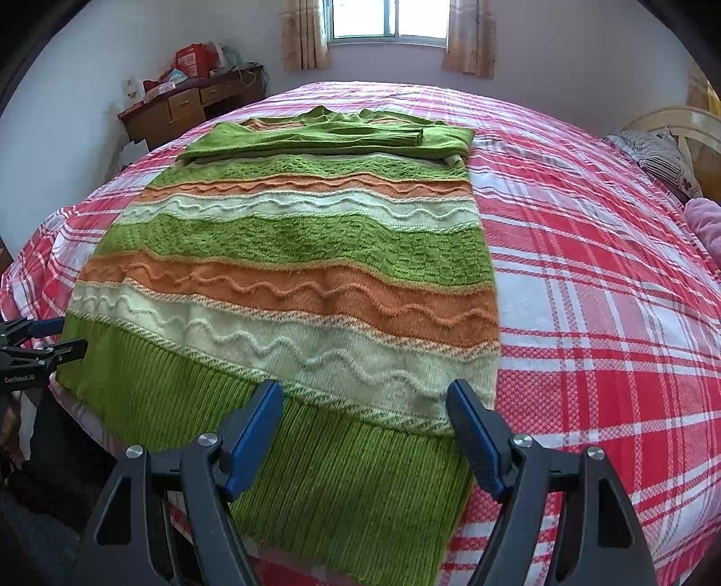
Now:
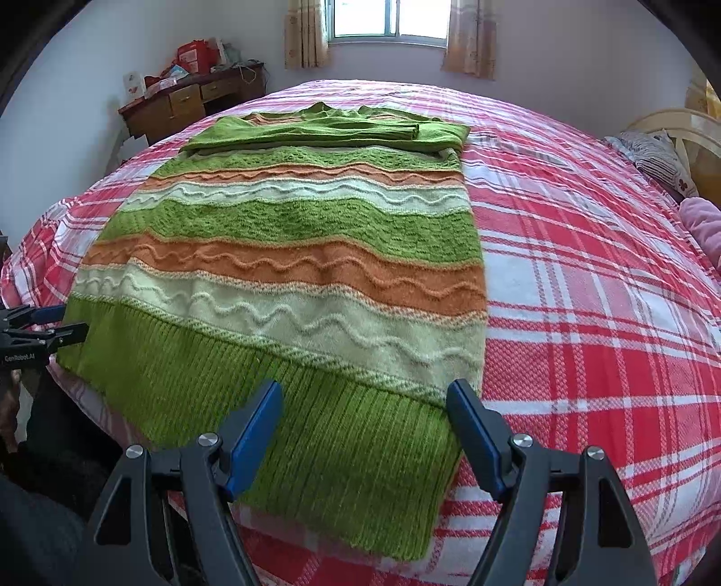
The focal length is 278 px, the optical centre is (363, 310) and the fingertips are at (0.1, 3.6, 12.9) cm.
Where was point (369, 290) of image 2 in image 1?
[375, 320]
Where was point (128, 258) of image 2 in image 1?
[123, 277]
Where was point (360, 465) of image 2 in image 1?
[366, 505]
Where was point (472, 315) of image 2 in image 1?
[484, 346]
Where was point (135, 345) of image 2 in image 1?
[132, 371]
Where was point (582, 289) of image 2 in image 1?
[596, 309]
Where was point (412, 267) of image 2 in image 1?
[421, 292]
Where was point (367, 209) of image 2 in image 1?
[371, 227]
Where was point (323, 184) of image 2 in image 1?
[324, 197]
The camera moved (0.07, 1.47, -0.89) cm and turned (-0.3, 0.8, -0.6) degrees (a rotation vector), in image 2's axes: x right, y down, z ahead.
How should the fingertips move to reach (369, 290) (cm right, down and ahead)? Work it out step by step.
Match in image 1: (375, 320)
Lens distortion: small
Without the rotation = (375, 320) rotated by (0.3, -0.8, 0.6) degrees = (371, 319)
Parallax in y = 319 − 290 = 29 px
Pixels from centre = 319 − 310 = 9 px
Depth = (focal length × move down − pixels from centre × move ahead) / parallax = (278 × 1.47 − 9 × (-0.89)) / 29 = (408.66 − (-8.01)) / 29 = 416.67 / 29 = 14.4 cm
Right of the camera = (x − centre x) × depth / focal length = (369 − 363) × 14.4 / 278 = 0.3 cm
Down from the camera = (y − centre y) × depth / focal length = (290 − 310) × 14.4 / 278 = -1.0 cm
From the fingertips = (right, down, depth) − fingertips = (0.3, -1.0, 14.4) − (0.1, 3.6, 12.9) = (0.2, -4.6, 1.5) cm
Between the fingers? no
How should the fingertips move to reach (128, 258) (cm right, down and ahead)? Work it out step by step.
Match in image 1: (123, 277)
Lens distortion: too large to triangulate
Depth by eye ≈ 18.7 cm
Right of the camera ≈ -22.1 cm
Down from the camera ≈ -4.9 cm
From the fingertips = (right, down, depth) − fingertips = (-22.1, -4.9, 18.7) − (0.1, 3.6, 12.9) = (-22.2, -8.5, 5.8) cm
Between the fingers? no
